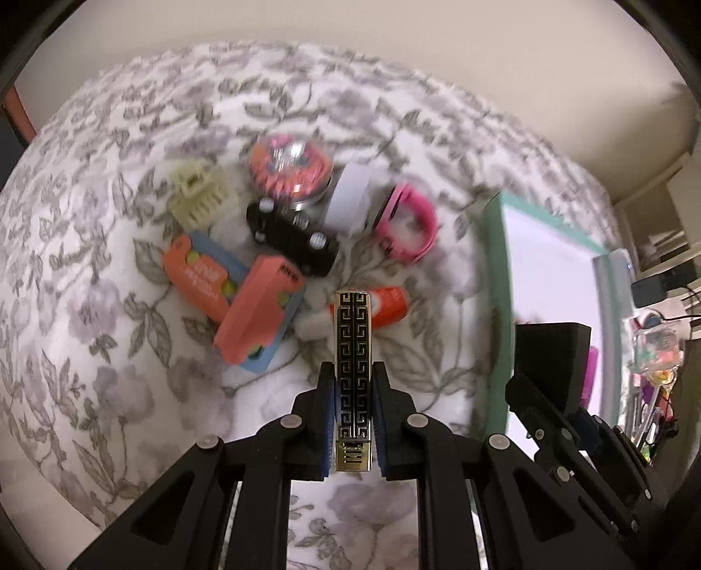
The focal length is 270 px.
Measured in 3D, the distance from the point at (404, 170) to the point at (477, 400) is 21cm.
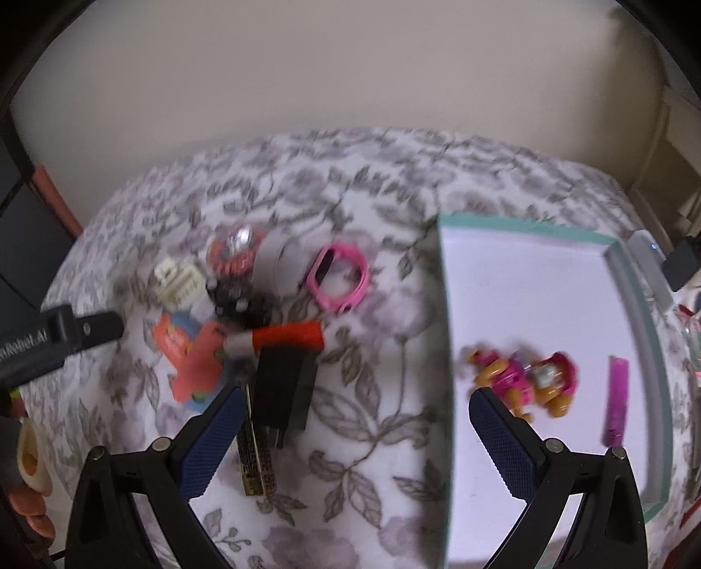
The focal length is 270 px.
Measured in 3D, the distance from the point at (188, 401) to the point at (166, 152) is 67cm.
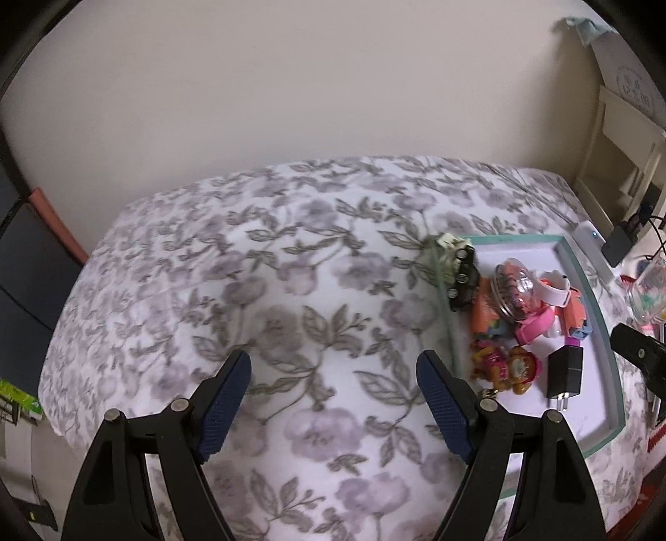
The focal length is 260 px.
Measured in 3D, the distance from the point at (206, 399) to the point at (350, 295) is 24cm.
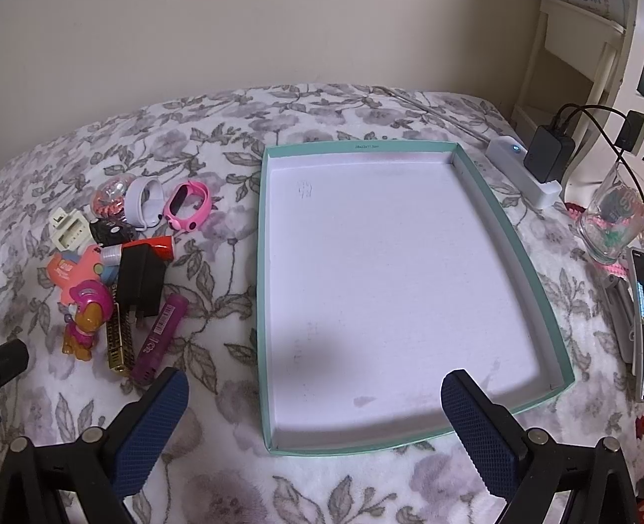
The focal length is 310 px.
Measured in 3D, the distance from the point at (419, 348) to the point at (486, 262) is 11cm.
